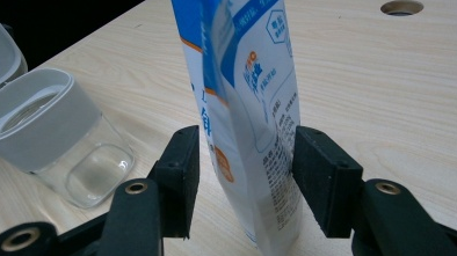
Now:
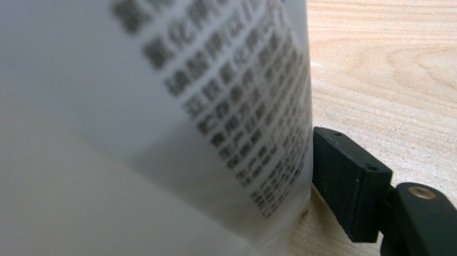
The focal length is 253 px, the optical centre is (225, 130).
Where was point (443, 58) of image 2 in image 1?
[387, 152]
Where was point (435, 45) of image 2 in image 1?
[384, 142]
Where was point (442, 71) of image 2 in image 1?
[386, 160]
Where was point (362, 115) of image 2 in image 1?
hidden
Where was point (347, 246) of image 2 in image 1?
out of view
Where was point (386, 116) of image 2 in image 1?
hidden
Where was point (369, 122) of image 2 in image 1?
hidden
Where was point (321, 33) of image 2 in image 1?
[317, 120]
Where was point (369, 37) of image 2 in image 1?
[346, 129]
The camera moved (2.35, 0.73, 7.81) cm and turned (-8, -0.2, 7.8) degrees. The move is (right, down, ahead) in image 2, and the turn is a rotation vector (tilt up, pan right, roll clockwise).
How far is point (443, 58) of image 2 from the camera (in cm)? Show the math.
Match in image 1: (387, 152)
Lens distortion: small
Corrected for the turn = (387, 152) rotated by (8, 0.2, -7.8) degrees = (388, 94)
Shift in x = 388 - 443 = -55 px
Pixels from centre = 388 - 225 = 163 px
Depth = (focal length * move right - pixels from centre * move ahead) / shift = (253 * 2.35 - 163 * 7.81) / (-55) = (594.55 - 1273.03) / (-55) = -678.48 / (-55) = 12.3 cm
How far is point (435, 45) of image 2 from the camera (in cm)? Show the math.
Match in image 1: (384, 142)
Lens distortion: small
Corrected for the turn = (384, 142) rotated by (8, 0.2, -7.8) degrees = (384, 85)
Shift in x = 384 - 435 = -51 px
Pixels from centre = 384 - 225 = 159 px
Depth = (focal length * move right - pixels from centre * move ahead) / shift = (253 * 2.35 - 159 * 7.81) / (-51) = (594.55 - 1241.79) / (-51) = -647.24 / (-51) = 12.7 cm
